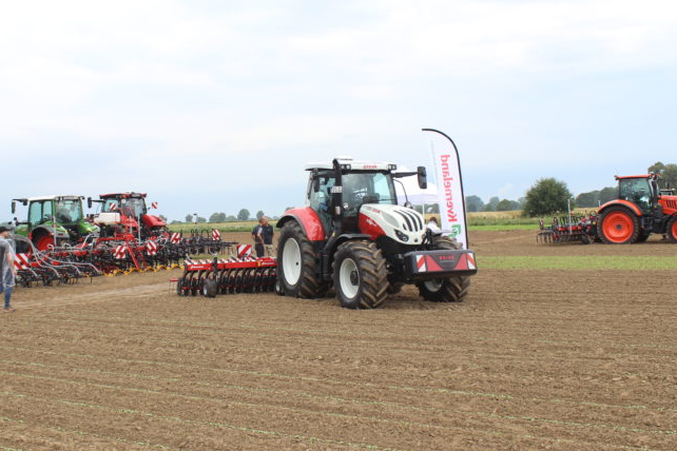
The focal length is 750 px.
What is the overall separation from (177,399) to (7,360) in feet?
7.77

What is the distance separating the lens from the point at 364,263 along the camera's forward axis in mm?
9441

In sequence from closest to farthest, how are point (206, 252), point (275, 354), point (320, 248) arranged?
1. point (275, 354)
2. point (320, 248)
3. point (206, 252)

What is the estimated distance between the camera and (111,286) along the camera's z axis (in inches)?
547

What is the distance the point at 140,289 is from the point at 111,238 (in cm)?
508

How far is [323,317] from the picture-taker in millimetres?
9061

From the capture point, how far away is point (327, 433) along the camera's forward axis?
14.8 ft

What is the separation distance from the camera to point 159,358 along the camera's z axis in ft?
22.0

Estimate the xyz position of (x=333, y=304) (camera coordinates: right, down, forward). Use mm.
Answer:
(-75, 1080, 10364)

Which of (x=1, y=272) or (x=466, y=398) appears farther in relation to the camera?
(x=1, y=272)

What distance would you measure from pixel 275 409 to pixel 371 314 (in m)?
4.23

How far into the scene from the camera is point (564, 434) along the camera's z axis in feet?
14.6

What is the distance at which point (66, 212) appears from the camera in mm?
19553

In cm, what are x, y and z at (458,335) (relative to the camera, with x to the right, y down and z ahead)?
(117, 109, 758)

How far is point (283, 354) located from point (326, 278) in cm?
389

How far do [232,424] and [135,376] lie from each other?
5.36 ft

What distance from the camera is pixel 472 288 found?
39.5 ft

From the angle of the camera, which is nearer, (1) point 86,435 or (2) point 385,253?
(1) point 86,435

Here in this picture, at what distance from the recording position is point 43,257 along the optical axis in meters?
14.4

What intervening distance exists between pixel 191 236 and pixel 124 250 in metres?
3.72

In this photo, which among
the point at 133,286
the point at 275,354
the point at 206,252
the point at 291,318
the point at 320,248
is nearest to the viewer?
the point at 275,354

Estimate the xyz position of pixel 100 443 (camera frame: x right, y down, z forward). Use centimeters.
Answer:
(-139, 128, 433)

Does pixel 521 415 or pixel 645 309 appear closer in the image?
pixel 521 415
